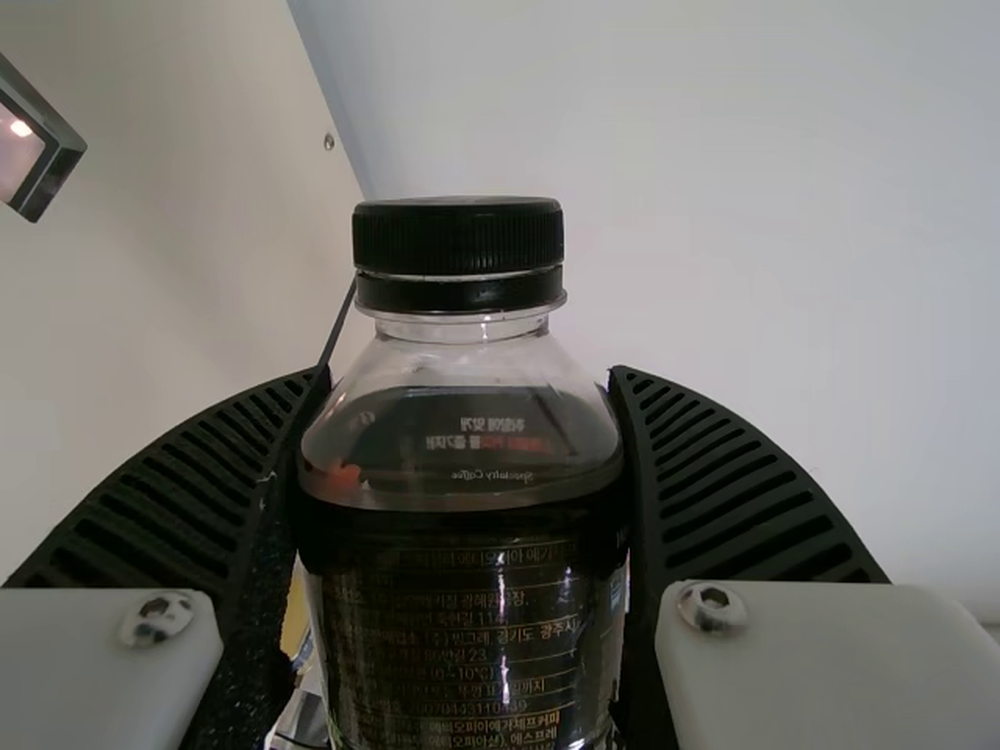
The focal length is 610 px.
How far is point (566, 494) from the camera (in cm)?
9.1
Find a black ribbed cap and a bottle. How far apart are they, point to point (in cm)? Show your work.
Black ribbed cap: at (457, 235), depth: about 9.6 cm
Bottle: at (460, 524), depth: about 8.7 cm
Offset in the image plane: about 4.3 cm
Depth offset = 9.6 - 8.7 = 0.9 cm
Distance = sqrt(offset in the image plane^2 + depth offset^2) = sqrt(4.3^2 + 0.9^2) = 4.4 cm
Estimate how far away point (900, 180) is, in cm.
51.6
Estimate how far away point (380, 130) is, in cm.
60.5
